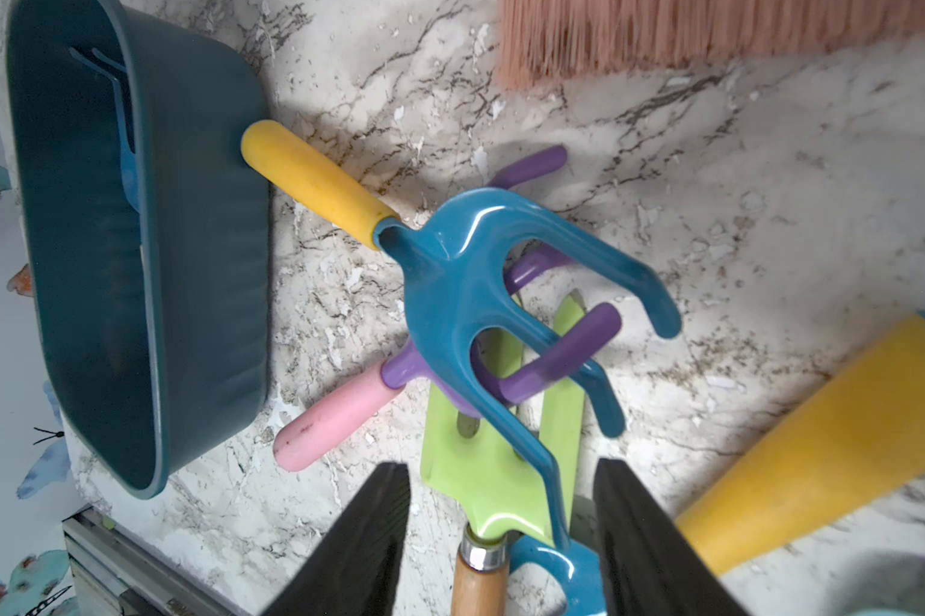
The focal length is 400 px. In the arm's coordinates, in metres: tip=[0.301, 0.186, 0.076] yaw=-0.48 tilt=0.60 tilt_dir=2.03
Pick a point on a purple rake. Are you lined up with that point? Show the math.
Purple rake: at (558, 355)
Spot straight below the gripper: (574, 386)
Error right in the image ≈ 0.007 m (measured in the arm's xy plane; from this camera angle, the point appears left of the landing spot)
Error up in the image ≈ 0.024 m
Image right, in the arm's axes = (cos(yaw), sin(yaw)) = (cos(-0.48), sin(-0.48)) = (0.887, -0.462)
Image up, in the arm's axes = (-sin(yaw), cos(yaw)) = (0.462, 0.887)
Move = error right · image right + error up · image up = 0.007 · (0.887, -0.462) + 0.024 · (0.462, 0.887) = (0.017, 0.018) m
Goal = tip + move = (0.301, 0.186) + (0.017, 0.018) = (0.318, 0.204) m
Distance to move = √(0.017² + 0.018²) = 0.025 m
Lined up (within 0.02 m)? 0.025 ≥ 0.02, so no
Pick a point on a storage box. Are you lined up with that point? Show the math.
Storage box: at (209, 250)
Spot straight below the gripper: (574, 386)
Error right in the image ≈ -0.176 m
Error up in the image ≈ 0.041 m
Image right, in the arm's axes = (cos(yaw), sin(yaw)) = (cos(-0.48), sin(-0.48)) = (0.887, -0.462)
Image up, in the arm's axes = (-sin(yaw), cos(yaw)) = (0.462, 0.887)
Move = error right · image right + error up · image up = -0.176 · (0.887, -0.462) + 0.041 · (0.462, 0.887) = (-0.137, 0.118) m
Goal = tip + move = (0.301, 0.186) + (-0.137, 0.118) = (0.164, 0.304) m
Distance to move = √((-0.137)² + 0.118²) = 0.181 m
Lined up (within 0.02 m)? 0.181 ≥ 0.02, so no
